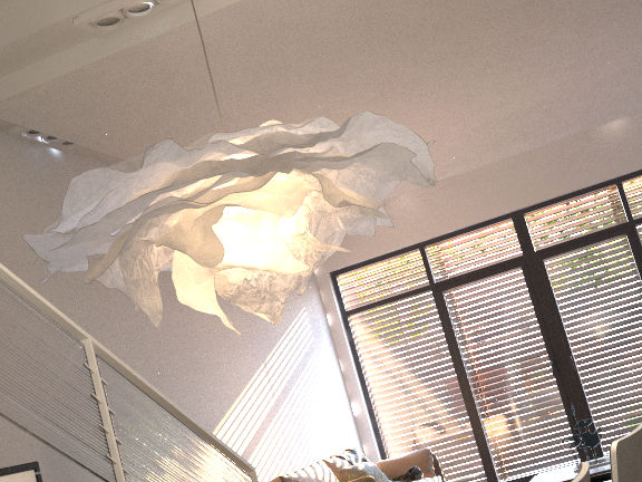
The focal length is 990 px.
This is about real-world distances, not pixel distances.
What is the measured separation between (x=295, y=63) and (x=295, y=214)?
3.76 meters

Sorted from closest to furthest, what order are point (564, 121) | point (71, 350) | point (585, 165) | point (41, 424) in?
point (41, 424), point (71, 350), point (564, 121), point (585, 165)

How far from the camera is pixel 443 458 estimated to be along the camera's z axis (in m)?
11.0

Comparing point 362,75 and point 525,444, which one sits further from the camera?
point 525,444

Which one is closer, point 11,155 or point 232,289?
point 232,289

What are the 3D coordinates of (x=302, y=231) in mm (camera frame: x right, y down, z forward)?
(-52, -26, 2851)

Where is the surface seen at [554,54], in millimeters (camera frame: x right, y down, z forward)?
(1786, -1425, 7515)

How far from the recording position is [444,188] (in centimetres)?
1107

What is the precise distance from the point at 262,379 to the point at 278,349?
0.64m

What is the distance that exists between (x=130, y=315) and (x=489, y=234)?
504cm

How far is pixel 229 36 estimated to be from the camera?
18.6 ft

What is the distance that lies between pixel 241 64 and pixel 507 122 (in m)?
3.74

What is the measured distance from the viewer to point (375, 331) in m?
11.4

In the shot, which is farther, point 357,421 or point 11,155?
point 357,421

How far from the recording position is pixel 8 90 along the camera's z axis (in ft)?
18.7

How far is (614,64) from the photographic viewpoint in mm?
8201

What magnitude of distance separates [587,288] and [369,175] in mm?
8379

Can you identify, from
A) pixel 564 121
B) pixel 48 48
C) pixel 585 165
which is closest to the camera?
pixel 48 48

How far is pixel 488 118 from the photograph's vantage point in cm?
881

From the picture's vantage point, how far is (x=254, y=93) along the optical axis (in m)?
6.64

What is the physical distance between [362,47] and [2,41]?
220 cm

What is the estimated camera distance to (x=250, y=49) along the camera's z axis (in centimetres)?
592

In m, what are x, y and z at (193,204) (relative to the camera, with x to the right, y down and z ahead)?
(-0.31, -0.09, 2.41)
